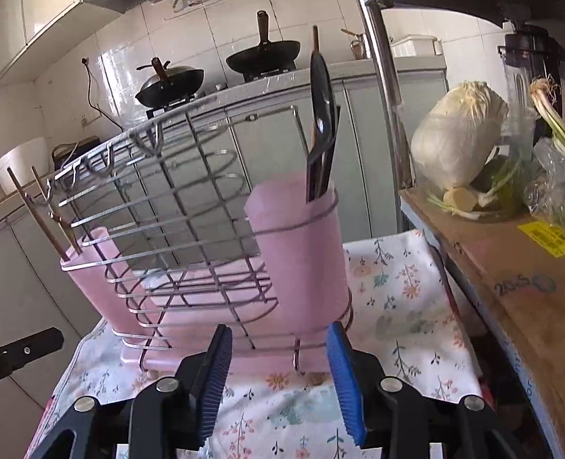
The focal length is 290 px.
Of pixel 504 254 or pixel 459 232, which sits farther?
pixel 459 232

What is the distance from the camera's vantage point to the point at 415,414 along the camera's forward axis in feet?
0.186

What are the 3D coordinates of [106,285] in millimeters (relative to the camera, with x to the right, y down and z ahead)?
(-174, 51, 242)

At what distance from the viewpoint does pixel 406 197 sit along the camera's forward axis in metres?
0.468

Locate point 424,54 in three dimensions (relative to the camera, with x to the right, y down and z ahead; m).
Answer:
(0.490, -0.622, 0.783)

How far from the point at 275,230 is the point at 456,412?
0.134m

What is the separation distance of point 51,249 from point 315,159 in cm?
115.0

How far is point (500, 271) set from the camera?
248 mm

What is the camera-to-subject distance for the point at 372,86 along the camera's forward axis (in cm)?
84.1

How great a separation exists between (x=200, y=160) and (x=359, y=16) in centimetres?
111.9

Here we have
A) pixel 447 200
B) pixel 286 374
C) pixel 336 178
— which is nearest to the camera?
pixel 286 374

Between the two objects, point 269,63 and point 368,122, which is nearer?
point 368,122

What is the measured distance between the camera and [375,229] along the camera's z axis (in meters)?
1.080

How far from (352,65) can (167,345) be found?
0.917 metres

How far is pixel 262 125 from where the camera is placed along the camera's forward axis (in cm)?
91.5

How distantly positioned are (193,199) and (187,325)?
80.3cm

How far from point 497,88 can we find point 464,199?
0.521 m

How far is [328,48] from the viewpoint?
1.250 meters

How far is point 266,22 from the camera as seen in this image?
29.89 inches

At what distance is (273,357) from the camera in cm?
23.3

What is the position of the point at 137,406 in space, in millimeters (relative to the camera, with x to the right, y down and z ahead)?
(-38, 46, 58)

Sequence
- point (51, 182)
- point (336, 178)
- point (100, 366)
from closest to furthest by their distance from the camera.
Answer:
point (51, 182) < point (100, 366) < point (336, 178)
